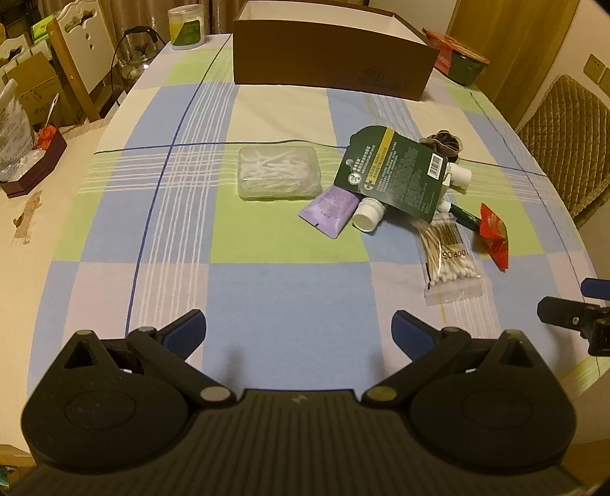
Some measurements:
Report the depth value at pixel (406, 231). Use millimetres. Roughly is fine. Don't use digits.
Two hundred ninety millimetres
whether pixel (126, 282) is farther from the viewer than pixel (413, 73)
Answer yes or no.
No
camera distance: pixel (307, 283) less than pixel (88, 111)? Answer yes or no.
Yes
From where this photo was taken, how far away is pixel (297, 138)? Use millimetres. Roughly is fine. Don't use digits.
Three hundred fifty-three millimetres
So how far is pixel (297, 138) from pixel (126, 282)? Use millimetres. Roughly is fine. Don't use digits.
Two hundred sixty-five millimetres
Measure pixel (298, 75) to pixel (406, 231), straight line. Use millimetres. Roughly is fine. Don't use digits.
Three hundred eleven millimetres
